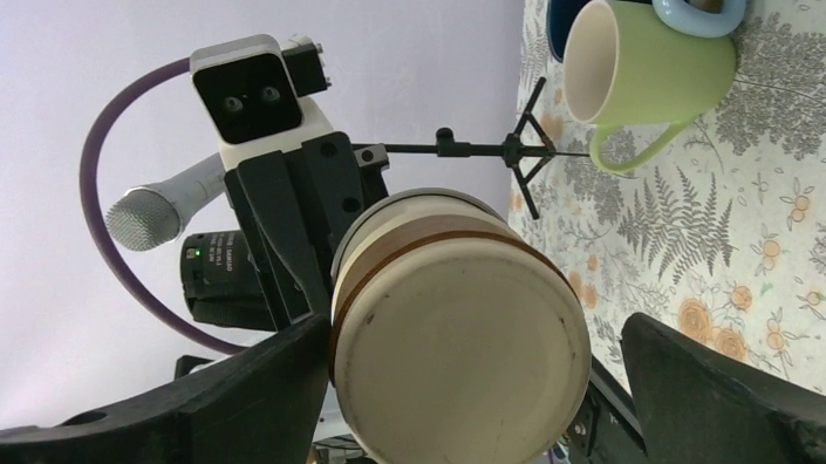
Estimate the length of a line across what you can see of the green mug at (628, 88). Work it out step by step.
Actual size ≈ 10.7 cm
Opposite edges: (563, 61), (696, 117)
Apparent size = sqrt((696 - 563)^2 + (117 - 61)^2) = 144 px
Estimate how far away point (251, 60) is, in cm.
23.6
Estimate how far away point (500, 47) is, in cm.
80.1
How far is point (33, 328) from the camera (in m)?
0.757
